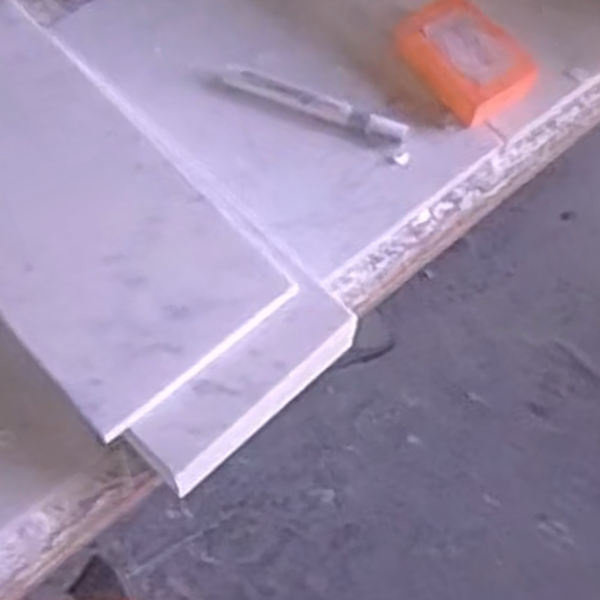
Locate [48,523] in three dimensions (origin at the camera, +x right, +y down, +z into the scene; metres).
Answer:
(-0.160, 0.142, 0.627)

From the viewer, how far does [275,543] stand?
1.406m

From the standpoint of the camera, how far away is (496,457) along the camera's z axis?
147.7 cm

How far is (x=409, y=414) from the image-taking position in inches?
59.28

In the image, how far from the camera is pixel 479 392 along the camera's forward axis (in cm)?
153.3

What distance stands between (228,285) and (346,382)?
910 mm

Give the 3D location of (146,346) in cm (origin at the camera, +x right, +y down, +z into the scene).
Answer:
(-9.4, 2.8, 60.6)

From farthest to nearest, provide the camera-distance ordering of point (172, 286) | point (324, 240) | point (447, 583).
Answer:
point (447, 583)
point (324, 240)
point (172, 286)

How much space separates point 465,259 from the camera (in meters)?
1.637

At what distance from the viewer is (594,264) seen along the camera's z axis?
1.640 metres

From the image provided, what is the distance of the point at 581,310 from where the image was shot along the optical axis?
5.256 ft

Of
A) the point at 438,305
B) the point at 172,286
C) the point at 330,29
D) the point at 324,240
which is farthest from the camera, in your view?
the point at 438,305

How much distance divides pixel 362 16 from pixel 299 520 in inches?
32.70

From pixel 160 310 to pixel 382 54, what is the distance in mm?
300

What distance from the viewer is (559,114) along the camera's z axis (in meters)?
0.773

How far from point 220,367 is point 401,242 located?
18.5 cm

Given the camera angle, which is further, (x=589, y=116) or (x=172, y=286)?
(x=589, y=116)

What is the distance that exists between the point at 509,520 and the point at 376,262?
82.1cm

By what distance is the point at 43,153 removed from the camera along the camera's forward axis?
2.185 feet

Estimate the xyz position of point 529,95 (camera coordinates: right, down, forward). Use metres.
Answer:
(0.172, -0.153, 0.767)

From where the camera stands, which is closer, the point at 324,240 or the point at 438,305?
the point at 324,240

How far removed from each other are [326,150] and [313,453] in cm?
80.1
